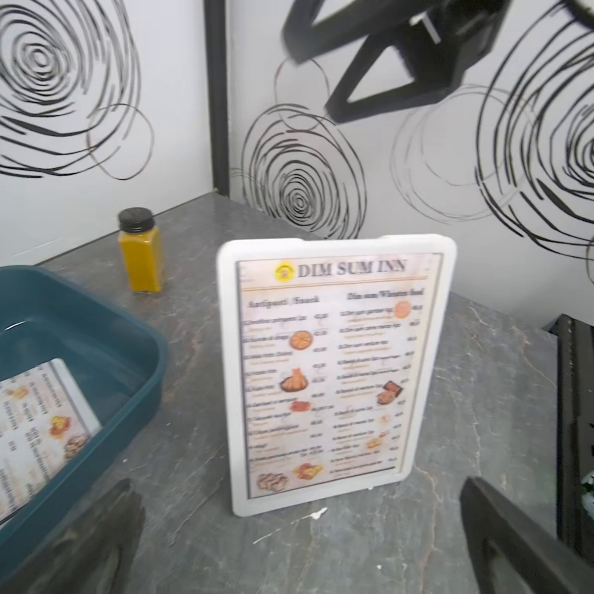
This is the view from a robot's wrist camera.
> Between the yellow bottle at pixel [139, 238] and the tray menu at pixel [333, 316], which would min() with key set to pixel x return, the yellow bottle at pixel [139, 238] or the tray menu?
the yellow bottle
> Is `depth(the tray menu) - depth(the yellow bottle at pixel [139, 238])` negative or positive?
negative
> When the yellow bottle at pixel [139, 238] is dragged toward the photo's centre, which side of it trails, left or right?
left
